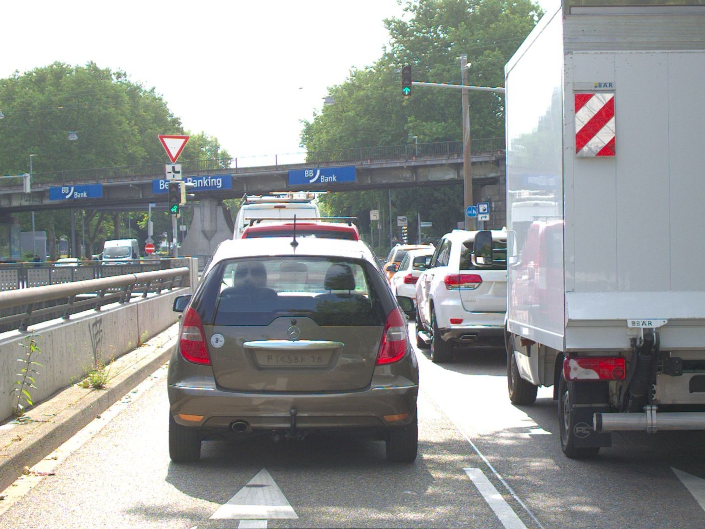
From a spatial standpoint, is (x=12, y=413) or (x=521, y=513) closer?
(x=521, y=513)

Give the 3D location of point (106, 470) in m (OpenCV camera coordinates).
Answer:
(-1.68, 1.40, 10.30)

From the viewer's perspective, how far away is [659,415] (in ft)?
32.4

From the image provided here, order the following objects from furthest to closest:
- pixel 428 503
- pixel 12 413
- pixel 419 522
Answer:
pixel 12 413 > pixel 428 503 > pixel 419 522

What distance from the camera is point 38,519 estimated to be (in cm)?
836

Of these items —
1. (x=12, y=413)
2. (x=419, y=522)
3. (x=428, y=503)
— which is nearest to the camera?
(x=419, y=522)

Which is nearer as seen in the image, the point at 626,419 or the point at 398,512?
the point at 398,512

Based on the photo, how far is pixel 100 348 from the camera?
1635 centimetres

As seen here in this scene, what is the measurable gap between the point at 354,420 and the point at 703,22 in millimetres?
3451

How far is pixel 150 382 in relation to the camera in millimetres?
16654

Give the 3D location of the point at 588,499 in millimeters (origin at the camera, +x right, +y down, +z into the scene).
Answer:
(1452, 1434, 9296)

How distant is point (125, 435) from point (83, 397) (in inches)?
68.6

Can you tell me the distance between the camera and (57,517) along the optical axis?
28.1ft

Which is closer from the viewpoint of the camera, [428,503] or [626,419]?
[428,503]

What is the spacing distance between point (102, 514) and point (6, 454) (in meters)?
1.80

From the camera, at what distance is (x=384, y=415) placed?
1020 cm

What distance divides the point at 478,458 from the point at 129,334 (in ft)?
28.3

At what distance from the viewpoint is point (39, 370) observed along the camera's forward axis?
13.0m

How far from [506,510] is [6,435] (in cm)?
412

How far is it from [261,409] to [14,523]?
7.58ft

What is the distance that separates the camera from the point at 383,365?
402 inches

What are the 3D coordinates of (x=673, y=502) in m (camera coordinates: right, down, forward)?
(1.95, 1.43, 9.19)

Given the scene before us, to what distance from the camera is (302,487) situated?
967 cm
